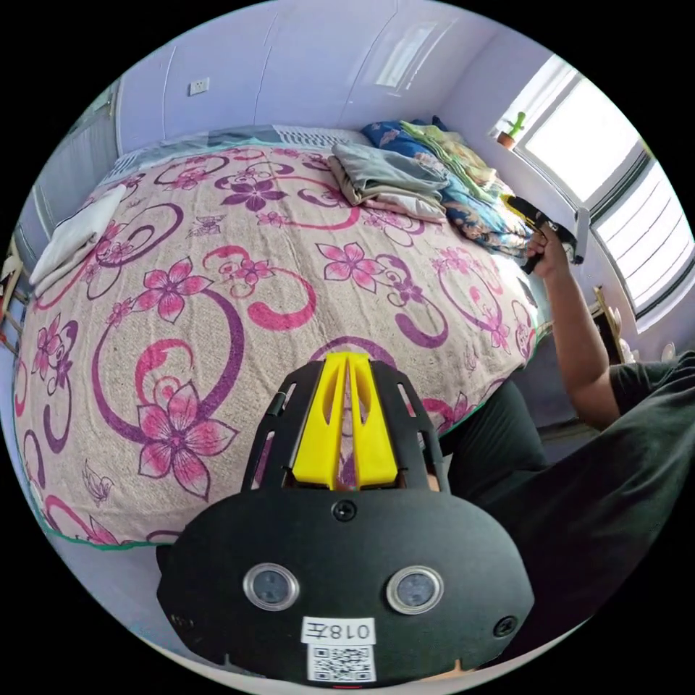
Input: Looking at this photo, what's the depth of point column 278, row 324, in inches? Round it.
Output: Approx. 11 inches
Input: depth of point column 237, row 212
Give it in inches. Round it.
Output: Approx. 14 inches
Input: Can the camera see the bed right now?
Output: Yes
